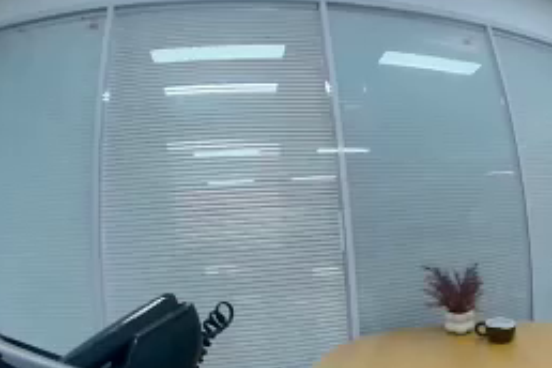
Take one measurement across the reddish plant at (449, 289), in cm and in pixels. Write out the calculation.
True span ≈ 19.5 cm
Edges: (426, 290), (480, 288)
Span in the image = √((480 - 426)² + (290 - 288)²) = 54 px
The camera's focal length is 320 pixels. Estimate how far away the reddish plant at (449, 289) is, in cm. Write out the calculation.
Depth = focal length · true span / span in the image = 320 · 19.5 / 54 = 115.6 cm
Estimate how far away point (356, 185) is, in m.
1.413
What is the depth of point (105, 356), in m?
0.188
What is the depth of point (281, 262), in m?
1.341
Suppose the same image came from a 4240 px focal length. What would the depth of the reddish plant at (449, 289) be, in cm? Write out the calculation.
Depth = focal length · true span / span in the image = 4240 · 19.5 / 54 = 1531.1 cm
